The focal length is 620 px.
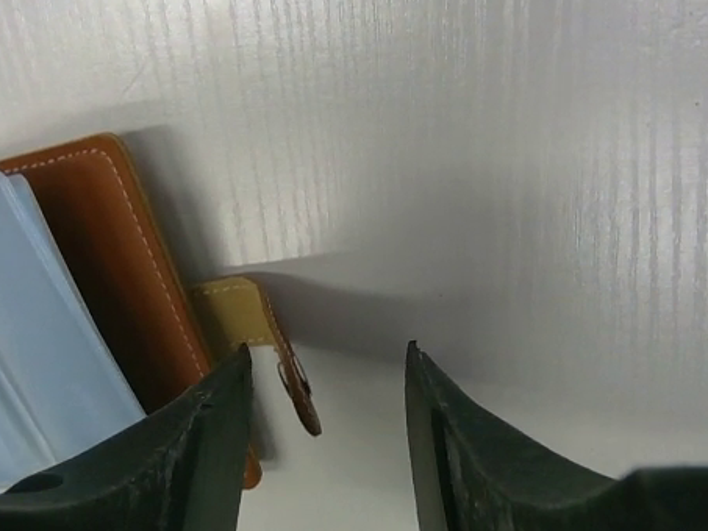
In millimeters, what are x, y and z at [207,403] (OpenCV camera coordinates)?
(-26, 25, 109)

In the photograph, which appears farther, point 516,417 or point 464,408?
point 516,417

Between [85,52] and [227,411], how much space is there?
0.302ft

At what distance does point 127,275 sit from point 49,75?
52mm

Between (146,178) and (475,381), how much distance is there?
0.320ft

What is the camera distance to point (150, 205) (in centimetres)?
15.7

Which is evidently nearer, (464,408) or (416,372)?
(464,408)

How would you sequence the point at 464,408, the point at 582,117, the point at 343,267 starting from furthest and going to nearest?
the point at 343,267 > the point at 582,117 > the point at 464,408

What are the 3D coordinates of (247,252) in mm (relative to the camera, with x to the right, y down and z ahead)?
(-27, -3, 155)

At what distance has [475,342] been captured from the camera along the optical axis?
5.88 inches

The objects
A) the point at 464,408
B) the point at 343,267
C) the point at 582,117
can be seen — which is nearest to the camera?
the point at 464,408

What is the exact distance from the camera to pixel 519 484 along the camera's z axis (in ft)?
0.235

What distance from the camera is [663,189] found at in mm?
126

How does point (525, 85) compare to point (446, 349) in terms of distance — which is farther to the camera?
point (446, 349)

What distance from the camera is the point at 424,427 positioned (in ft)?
0.368

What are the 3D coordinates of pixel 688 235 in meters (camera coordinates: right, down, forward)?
(0.070, -0.006, 0.128)

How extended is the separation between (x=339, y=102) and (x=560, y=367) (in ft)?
0.265

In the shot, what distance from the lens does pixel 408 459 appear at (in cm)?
16.7

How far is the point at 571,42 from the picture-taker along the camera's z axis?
4.76 inches

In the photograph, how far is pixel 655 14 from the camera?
11.6 cm

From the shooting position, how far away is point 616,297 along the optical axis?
137mm

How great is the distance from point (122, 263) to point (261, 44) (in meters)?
0.064

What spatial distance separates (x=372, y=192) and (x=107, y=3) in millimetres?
74
